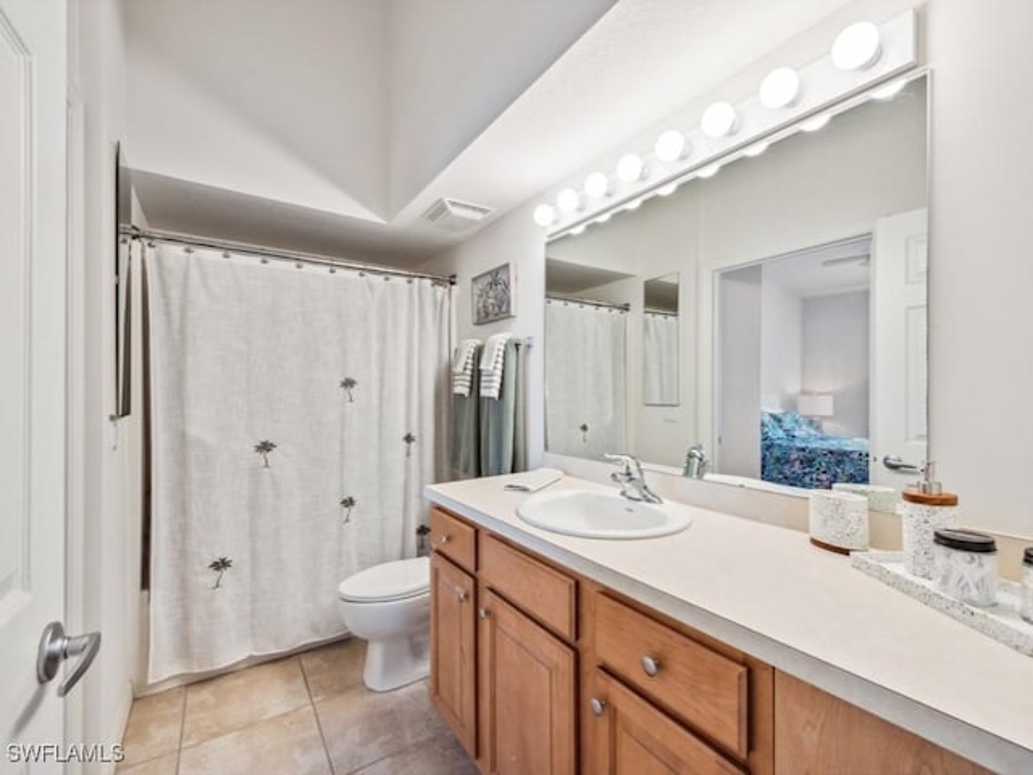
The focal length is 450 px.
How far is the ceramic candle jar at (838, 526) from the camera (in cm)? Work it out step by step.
Edges: (838, 490), (838, 552)
Physical span: about 13.3 cm
Apparent span = 552 - 490 = 62 px
Depth = focal length * physical span / apparent span = 450 * 13.3 / 62 = 96.5 cm
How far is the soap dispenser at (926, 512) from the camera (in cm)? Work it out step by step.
Edges: (932, 461), (925, 578)
Physical span: about 20.8 cm
Apparent span = sqrt((932 - 925)^2 + (578 - 461)^2) = 117 px
Depth = focal length * physical span / apparent span = 450 * 20.8 / 117 = 80.0 cm
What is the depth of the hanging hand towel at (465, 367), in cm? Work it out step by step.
Edges: (471, 338), (457, 395)
Physical span: about 29.5 cm
Apparent span = sqrt((471 - 457)^2 + (395 - 338)^2) = 59 px
Depth = focal length * physical span / apparent span = 450 * 29.5 / 59 = 225.0 cm
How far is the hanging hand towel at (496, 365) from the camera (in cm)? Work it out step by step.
Edges: (499, 333), (485, 397)
Physical span: about 30.5 cm
Apparent span = sqrt((499 - 485)^2 + (397 - 333)^2) = 66 px
Depth = focal length * physical span / apparent span = 450 * 30.5 / 66 = 208.0 cm
